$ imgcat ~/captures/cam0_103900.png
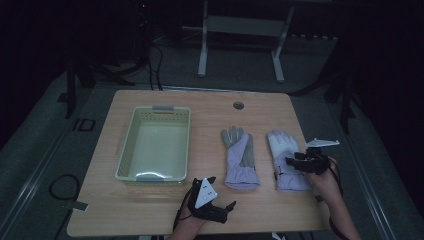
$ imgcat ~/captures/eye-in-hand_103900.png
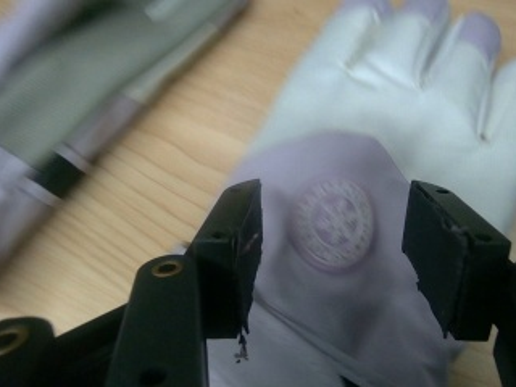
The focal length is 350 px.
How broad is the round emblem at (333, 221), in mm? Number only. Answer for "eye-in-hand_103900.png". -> 33
